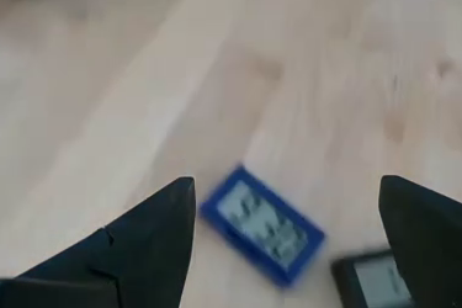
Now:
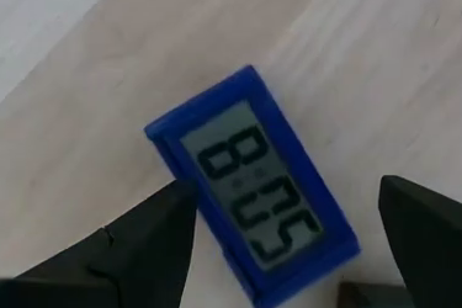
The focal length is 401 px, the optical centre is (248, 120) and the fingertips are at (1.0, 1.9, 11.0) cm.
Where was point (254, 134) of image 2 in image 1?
[252, 195]
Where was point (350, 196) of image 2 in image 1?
[318, 212]
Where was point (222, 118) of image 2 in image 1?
[233, 191]
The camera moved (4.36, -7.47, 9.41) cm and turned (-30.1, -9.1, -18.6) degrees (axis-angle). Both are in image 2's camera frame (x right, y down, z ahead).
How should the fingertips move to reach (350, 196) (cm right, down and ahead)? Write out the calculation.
Match in image 1: (318, 212)
Lens distortion: small
Corrected for the turn = (318, 212) rotated by (30.1, 9.1, 18.6) degrees = (387, 29)
Disparity in y = 29 - 196 = -167 px
Pixels from centre = 29 - 120 = -91 px
Depth = (focal length · move down - pixels from centre · move ahead) / disparity = (401 · (-7.47) - (-91) · 9.41) / (-167) = (-2995.47 - (-856.31)) / (-167) = -2139.16 / (-167) = 12.8 cm
Right of the camera = (x - centre x) · depth / focal length = (350 - 248) · 12.8 / 401 = 3.3 cm
Down from the camera = (y - centre y) · depth / focal length = (196 - 120) · 12.8 / 401 = 2.4 cm
Offset = (right, down, depth) - fingertips = (3.3, 2.4, 12.8) - (1.0, 1.9, 11.0) = (2.3, 0.5, 1.8) cm
Between the fingers? no
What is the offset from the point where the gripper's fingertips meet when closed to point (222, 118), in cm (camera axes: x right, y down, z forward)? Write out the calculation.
Match in image 1: (233, 191)
Lens distortion: small
Corrected for the turn = (233, 191) rotated by (30.1, 9.1, 18.6) degrees = (311, -21)
Disparity in y = -21 - 118 = -139 px
Pixels from centre = -21 - 120 = -141 px
Depth = (focal length · move down - pixels from centre · move ahead) / disparity = (401 · (-7.47) - (-141) · 9.41) / (-139) = (-2995.47 - (-1326.81)) / (-139) = -1668.66 / (-139) = 12.0 cm
Right of the camera = (x - centre x) · depth / focal length = (222 - 248) · 12.0 / 401 = -0.8 cm
Down from the camera = (y - centre y) · depth / focal length = (118 - 120) · 12.0 / 401 = -0.1 cm
Offset = (right, down, depth) - fingertips = (-0.8, -0.1, 12.0) - (1.0, 1.9, 11.0) = (-1.8, -2.0, 1.0) cm
Between the fingers? no
